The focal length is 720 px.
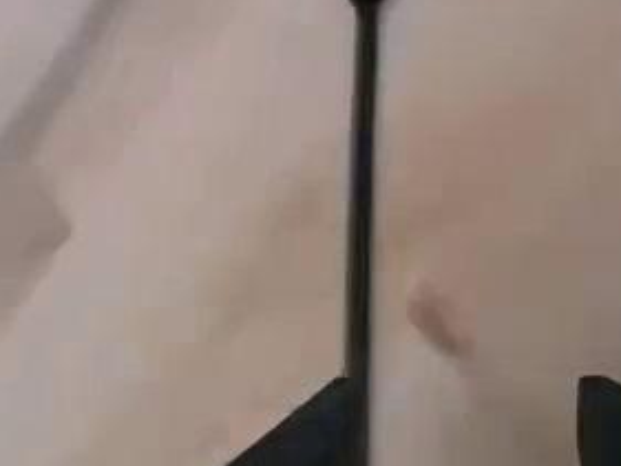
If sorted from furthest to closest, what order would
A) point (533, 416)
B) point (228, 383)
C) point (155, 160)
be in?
point (155, 160) > point (228, 383) > point (533, 416)

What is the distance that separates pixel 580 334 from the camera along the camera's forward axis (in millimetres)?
109

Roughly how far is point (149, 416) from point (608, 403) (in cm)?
10.3

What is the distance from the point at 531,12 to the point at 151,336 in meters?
0.104

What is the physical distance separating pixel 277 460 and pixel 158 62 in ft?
0.426

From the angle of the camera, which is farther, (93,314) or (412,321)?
(93,314)

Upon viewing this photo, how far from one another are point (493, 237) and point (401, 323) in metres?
0.023

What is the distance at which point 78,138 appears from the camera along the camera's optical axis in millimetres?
193

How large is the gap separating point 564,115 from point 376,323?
4.9 cm

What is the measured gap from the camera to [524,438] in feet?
0.360

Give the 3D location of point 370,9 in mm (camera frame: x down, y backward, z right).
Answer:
(-45, -149, 13)

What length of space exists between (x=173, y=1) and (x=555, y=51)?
10.0cm

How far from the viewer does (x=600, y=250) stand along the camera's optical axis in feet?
0.361

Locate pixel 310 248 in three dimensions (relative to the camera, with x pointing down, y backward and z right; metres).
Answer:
(0.003, -0.143, 0.000)

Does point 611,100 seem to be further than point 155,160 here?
No

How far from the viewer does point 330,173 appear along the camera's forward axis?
145 millimetres

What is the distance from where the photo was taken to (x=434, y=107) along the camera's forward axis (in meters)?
0.134

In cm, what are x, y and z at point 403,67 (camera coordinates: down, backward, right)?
(-3.2, -14.1, 1.8)

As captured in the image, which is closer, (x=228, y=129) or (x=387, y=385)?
(x=387, y=385)

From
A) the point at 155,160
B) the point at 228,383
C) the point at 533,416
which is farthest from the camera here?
the point at 155,160

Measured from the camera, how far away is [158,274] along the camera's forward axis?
0.545ft

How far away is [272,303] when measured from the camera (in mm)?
146

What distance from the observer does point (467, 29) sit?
0.134 metres
